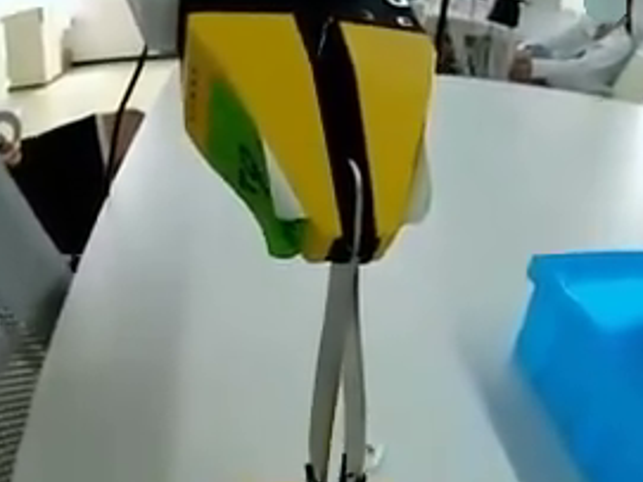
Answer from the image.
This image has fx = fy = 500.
> Can you tell how far the surface at [295, 283] is from the camera? (Unit: inches) Format: JSON
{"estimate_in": 10.9}
> Guess how far the surface at [126, 172] is from the lens. (Unit: inches) Format: JSON
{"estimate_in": 15.6}
> Is the surface at [224, 65] at less than 1 in from the camera? Format: JSON
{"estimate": false}
> How far do you reckon the surface at [295, 283] is from the surface at [36, 333]? (Unit: inches) Format: JSON
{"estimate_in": 5.9}
> Find the distance between the surface at [138, 324] and the camera. (Unit: inches) Format: JSON
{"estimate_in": 9.4}
> nearer the camera? the surface at [36, 333] or the surface at [480, 454]
Format: JSON
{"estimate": "surface at [480, 454]"}
